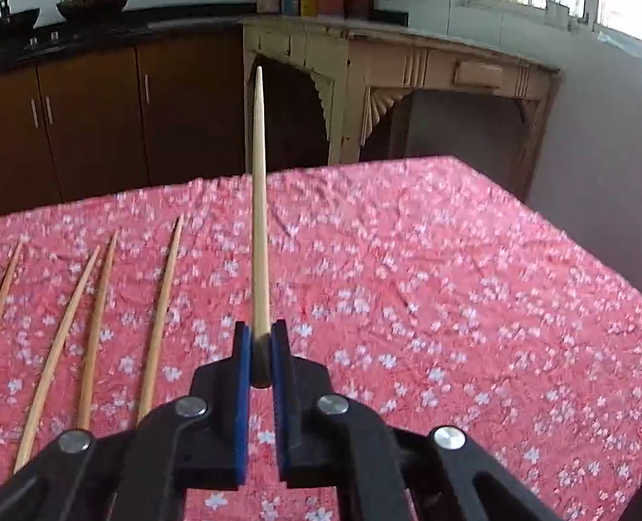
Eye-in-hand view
How far into the scene is the surface at (362,308), counting from the camera?
Answer:
Around 29.2 centimeters
I'd like the distance from the camera to the surface at (467,443).
Answer:
Around 7.0 centimeters
Who's farther from the camera here, the surface at (216,270) or the surface at (336,67)?
Answer:
The surface at (336,67)
What's the as-the-crow-flies distance from the surface at (128,210) to the surface at (362,308)?
Answer:
Around 26.5 centimeters
depth from camera for the surface at (128,210)
Answer:
Around 36.6 centimeters
Estimate the camera's range to the surface at (557,324).
Answer:
Around 29.5 centimeters
I'd like the distance from the camera to the surface at (357,25).
Answer:
Around 62.4 centimeters
Based on this photo, what's the distance between the surface at (557,324) and the surface at (467,443)?
Answer:
Around 29.4 centimeters
